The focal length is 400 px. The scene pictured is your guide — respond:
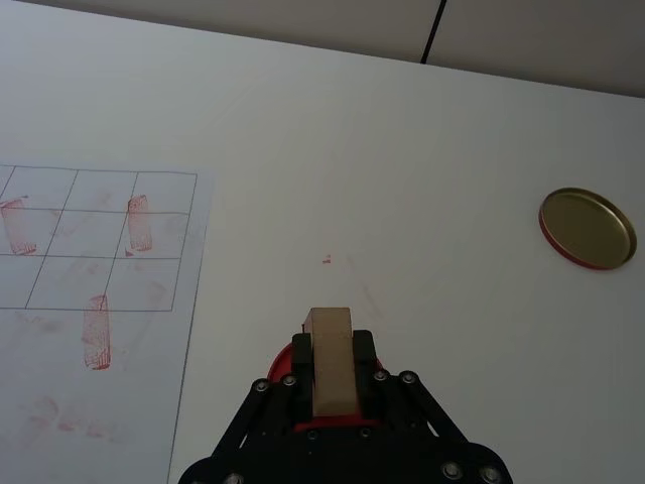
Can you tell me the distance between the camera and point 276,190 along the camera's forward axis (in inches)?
11.34

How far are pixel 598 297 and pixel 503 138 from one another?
0.144 metres

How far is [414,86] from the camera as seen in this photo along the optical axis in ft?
1.147

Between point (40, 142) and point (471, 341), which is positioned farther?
point (40, 142)

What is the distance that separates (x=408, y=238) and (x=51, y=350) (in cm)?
22.8

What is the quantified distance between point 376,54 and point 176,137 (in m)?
0.198

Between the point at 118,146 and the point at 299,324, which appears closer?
the point at 299,324

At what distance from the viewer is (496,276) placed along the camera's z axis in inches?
10.59

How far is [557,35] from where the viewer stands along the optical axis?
337mm

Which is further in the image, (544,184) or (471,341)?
(544,184)

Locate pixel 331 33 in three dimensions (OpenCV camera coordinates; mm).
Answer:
(9, -188, 355)

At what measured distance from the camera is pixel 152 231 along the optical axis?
0.263 meters

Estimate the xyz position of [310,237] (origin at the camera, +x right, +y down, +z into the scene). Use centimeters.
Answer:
(-0.7, -0.3, 27.2)

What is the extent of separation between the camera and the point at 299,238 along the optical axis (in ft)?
0.888

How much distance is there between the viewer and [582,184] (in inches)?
12.46

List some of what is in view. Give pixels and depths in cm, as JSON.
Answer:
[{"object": "stamp", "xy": [331, 358], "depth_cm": 16.6}]

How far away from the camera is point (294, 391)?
15.0 centimetres

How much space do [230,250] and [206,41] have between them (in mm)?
213
